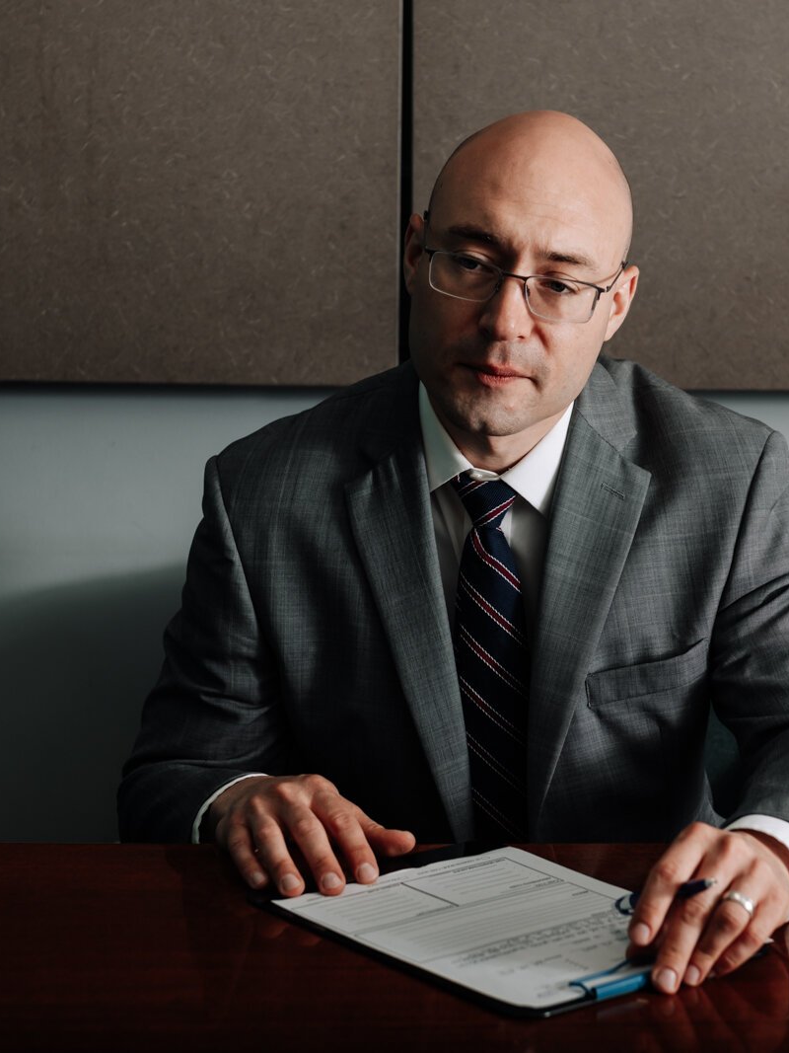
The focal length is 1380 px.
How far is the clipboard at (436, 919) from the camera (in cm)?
105.6
